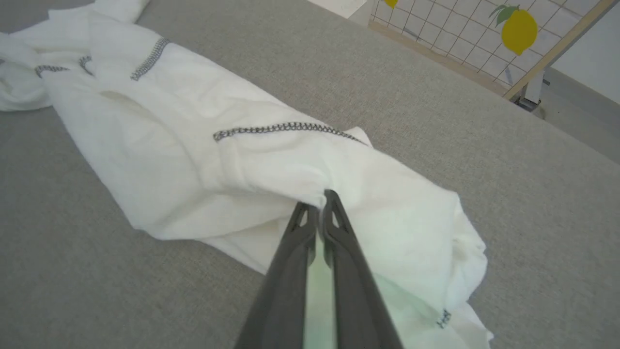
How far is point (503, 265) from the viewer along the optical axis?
0.15 m

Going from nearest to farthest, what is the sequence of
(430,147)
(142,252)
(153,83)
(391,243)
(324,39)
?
(391,243), (142,252), (153,83), (430,147), (324,39)

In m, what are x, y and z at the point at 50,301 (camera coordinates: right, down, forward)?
(-0.152, 0.075, 0.131)

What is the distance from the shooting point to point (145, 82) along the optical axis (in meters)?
0.16

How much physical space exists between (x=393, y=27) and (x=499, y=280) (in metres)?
0.76

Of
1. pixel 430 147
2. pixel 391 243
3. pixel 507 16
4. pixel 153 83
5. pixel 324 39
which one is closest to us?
pixel 391 243

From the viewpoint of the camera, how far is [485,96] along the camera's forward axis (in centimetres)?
23.0

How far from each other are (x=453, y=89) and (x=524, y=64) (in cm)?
55.7

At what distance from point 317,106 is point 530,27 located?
0.64 meters

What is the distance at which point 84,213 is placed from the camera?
15.2cm

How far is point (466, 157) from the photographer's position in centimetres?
19.0

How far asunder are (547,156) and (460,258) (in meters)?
0.15

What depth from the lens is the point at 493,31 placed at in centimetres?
56.3

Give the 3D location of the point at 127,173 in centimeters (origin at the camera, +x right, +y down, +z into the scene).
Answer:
(-10.7, 0.0, 13.9)

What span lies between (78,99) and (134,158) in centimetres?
6.8

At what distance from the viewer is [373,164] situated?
137mm

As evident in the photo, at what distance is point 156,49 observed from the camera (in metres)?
0.18

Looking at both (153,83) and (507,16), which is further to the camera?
(507,16)

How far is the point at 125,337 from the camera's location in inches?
4.98

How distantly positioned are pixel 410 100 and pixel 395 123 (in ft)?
0.11

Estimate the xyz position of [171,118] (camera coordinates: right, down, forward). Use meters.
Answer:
(-0.085, -0.034, 0.147)

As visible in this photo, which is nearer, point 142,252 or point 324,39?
point 142,252
